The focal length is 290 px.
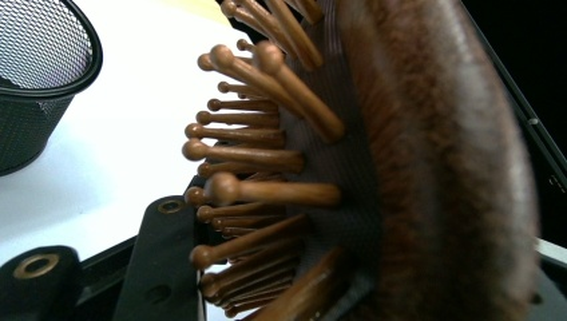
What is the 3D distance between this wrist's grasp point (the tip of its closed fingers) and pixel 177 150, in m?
0.229

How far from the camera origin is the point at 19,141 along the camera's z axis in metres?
0.165

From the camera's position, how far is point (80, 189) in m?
0.218

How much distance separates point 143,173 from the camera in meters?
0.264

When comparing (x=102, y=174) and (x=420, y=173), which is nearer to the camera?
(x=420, y=173)

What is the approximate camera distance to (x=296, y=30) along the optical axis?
0.076m

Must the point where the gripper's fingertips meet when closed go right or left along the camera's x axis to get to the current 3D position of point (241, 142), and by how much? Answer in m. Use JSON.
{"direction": "left", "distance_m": 0.023}

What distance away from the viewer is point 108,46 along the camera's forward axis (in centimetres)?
29.9

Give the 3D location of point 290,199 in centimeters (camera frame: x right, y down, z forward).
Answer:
(0.2, 0.9, 6.3)

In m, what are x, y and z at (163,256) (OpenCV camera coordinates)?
(-0.029, 0.023, 0.070)

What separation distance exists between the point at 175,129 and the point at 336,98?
0.280m

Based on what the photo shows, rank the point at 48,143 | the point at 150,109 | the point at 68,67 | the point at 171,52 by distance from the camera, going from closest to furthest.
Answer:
the point at 68,67 < the point at 48,143 < the point at 150,109 < the point at 171,52

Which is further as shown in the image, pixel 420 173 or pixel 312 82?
pixel 312 82

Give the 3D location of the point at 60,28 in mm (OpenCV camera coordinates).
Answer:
(-132, -78, 172)

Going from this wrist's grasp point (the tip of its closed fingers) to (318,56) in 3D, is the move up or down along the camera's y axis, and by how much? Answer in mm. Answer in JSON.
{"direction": "up", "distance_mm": 33}

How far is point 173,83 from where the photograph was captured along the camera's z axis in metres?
0.346

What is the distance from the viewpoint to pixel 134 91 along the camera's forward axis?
0.297 metres

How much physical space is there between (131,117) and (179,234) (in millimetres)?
244

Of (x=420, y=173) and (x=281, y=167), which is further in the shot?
(x=281, y=167)

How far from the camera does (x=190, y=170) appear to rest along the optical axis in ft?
1.006

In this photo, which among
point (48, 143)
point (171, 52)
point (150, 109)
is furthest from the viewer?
point (171, 52)

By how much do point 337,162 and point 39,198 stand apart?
0.729 ft

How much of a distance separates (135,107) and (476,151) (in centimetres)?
30.8

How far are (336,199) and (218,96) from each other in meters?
0.363

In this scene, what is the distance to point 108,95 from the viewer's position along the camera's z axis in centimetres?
27.3

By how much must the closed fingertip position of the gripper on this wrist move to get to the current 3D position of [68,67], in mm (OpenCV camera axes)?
(-143, -64, 66)

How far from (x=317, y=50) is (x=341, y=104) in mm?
19
